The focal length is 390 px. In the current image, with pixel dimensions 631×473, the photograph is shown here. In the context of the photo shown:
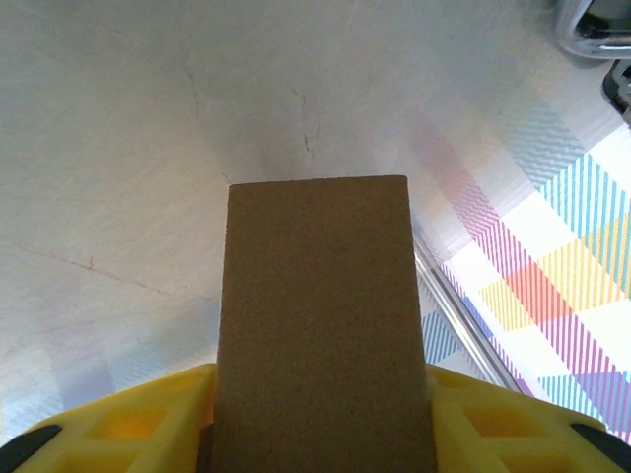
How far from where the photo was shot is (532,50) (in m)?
0.14

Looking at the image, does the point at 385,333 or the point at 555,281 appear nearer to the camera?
the point at 385,333

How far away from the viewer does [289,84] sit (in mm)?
95

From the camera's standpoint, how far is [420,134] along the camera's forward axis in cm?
16.0

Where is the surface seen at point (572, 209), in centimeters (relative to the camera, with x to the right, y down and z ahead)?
(32.5, -3.5, 47.4)

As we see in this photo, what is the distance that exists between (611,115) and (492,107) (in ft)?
0.76

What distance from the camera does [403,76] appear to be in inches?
4.56

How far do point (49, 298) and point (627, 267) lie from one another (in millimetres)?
553

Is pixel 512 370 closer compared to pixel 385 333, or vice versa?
pixel 385 333

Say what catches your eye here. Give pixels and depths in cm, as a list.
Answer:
- cardboard [317, 315]: 7.6 cm

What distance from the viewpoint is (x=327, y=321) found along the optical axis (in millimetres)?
76

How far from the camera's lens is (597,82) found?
22.0 cm

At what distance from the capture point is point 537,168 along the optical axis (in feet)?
1.21

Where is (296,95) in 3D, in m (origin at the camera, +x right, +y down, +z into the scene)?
(-0.004, -0.037, 0.099)

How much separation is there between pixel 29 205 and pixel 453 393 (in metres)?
0.10

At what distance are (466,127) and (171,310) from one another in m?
0.17

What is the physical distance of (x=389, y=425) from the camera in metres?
0.07

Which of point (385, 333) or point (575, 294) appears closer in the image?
point (385, 333)
